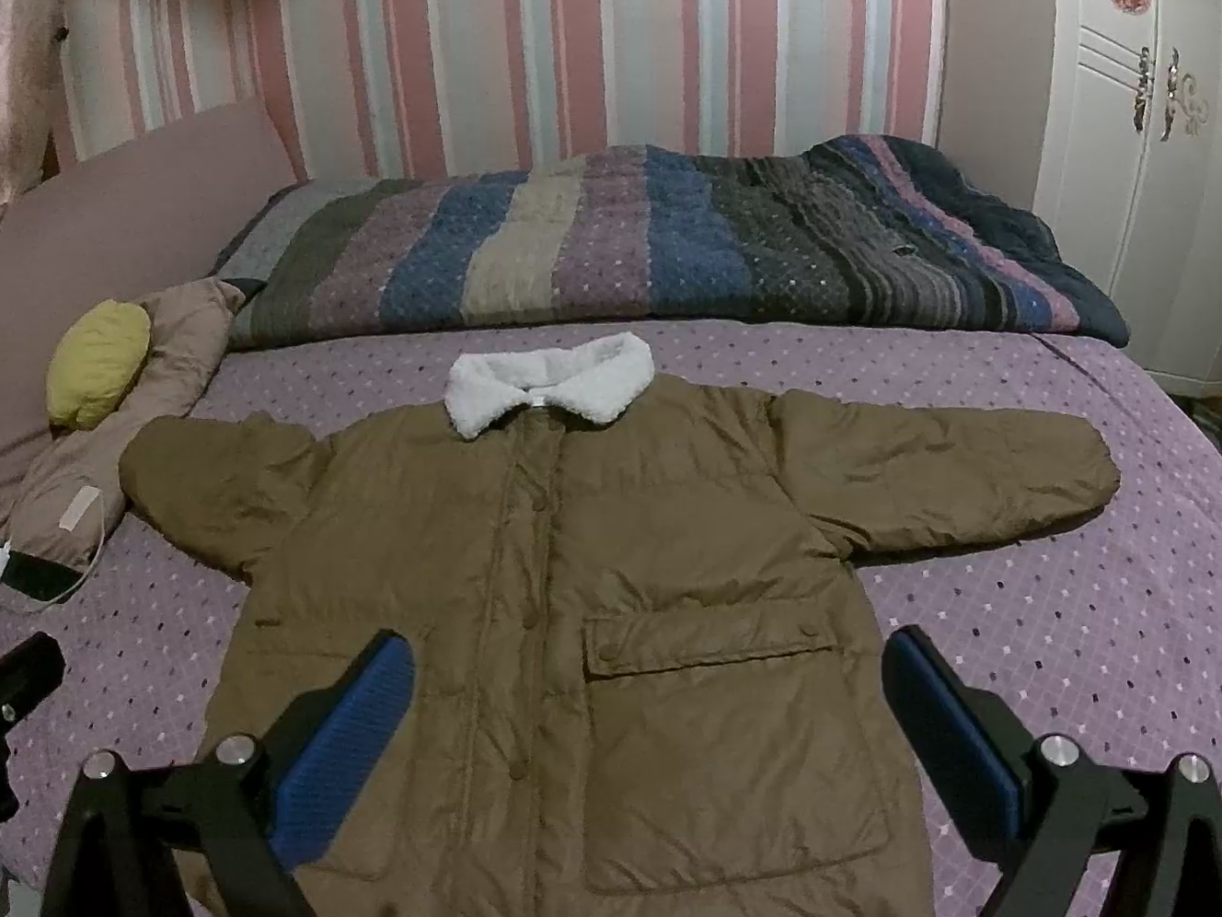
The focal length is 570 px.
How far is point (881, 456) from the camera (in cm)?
58.5
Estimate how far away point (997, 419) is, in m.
0.616
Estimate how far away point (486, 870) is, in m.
0.293
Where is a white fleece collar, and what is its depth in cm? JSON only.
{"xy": [594, 380], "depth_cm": 67.4}
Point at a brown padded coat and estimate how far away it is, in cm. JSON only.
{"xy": [645, 775], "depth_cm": 34.9}
